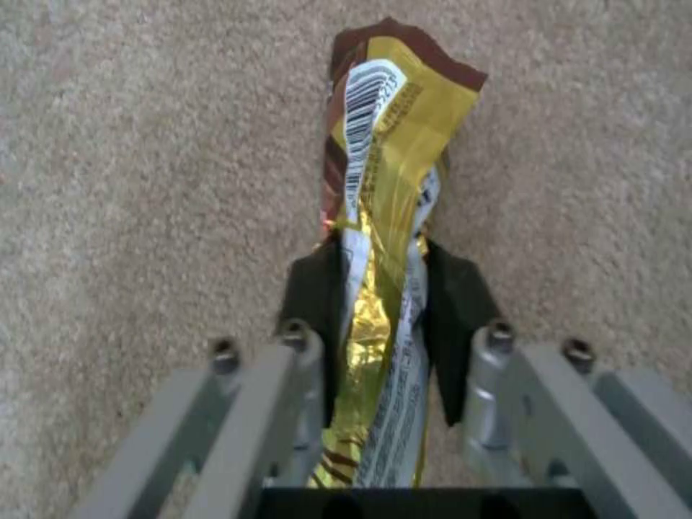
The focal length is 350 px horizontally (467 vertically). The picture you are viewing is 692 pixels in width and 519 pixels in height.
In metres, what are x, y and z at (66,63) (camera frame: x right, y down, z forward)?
(-0.107, -0.057, 0.132)

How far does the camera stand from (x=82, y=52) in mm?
133

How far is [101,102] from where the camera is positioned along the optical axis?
0.132 metres

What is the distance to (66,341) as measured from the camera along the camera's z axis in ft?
0.415

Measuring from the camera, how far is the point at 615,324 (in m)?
0.133

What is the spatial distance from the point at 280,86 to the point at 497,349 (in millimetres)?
104

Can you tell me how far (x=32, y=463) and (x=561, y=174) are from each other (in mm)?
210

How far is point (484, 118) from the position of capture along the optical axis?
0.136m

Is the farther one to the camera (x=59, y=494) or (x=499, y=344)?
(x=59, y=494)

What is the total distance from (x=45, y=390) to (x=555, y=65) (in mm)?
213

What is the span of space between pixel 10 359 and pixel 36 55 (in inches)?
3.36

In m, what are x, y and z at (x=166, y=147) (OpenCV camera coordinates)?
(-0.068, -0.032, 0.132)

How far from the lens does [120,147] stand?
131mm

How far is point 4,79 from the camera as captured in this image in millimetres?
131

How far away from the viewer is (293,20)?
136mm

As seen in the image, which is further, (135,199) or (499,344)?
(135,199)

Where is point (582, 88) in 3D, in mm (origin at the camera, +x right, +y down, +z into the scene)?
(93, -51, 138)

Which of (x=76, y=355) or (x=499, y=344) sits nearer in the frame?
(x=499, y=344)

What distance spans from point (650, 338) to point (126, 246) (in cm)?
19.9

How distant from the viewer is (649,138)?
13.8cm

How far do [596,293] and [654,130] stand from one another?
5.4cm
